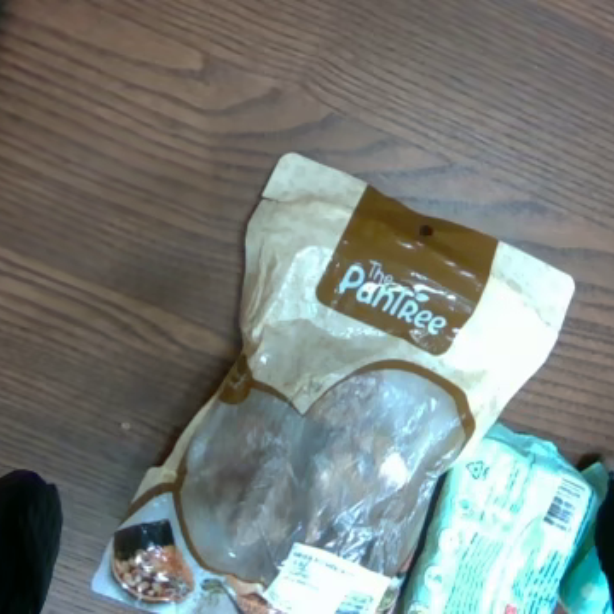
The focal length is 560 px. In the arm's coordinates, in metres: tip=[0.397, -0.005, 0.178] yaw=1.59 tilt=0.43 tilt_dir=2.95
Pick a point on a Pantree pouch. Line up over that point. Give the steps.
Pantree pouch: pixel (399, 314)
Spot straight below the gripper: (286, 373)
Gap right in the picture ≈ 0.051 m
Gap up in the picture ≈ 0.025 m
Picture right, in the arm's axes = (cos(yaw), sin(yaw)) = (cos(1.59), sin(1.59)) = (-0.019, 1.000)
Picture up, in the arm's axes = (-sin(yaw), cos(yaw)) = (-1.000, -0.019)
Move = gap right · picture right + gap up · picture up = 0.051 · (-0.019, 1.000) + 0.025 · (-1.000, -0.019) = (-0.026, 0.051) m
Target = tip + move = (0.397, -0.005) + (-0.026, 0.051) = (0.371, 0.046) m
Distance to move = √((-0.026)² + 0.051²) = 0.057 m
Lined up already (within 0.02 m)? 0.057 ≥ 0.02, so no
